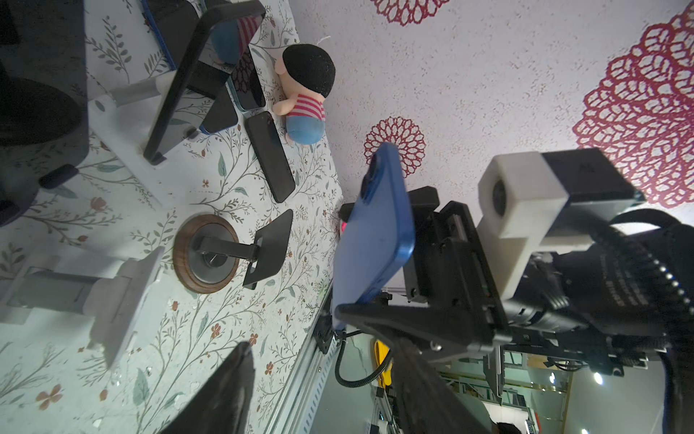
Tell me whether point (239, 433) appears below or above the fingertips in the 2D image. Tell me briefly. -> Point (239, 433) appears below the fingertips in the 2D image.
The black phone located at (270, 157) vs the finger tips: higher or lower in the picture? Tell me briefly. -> In the picture, the black phone located at (270, 157) appears higher than the finger tips.
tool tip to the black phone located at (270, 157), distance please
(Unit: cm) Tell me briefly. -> Roughly 38.6 cm.
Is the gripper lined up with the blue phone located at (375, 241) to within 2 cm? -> no
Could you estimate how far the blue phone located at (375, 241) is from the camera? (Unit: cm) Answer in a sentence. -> The blue phone located at (375, 241) sits about 12.8 cm away.
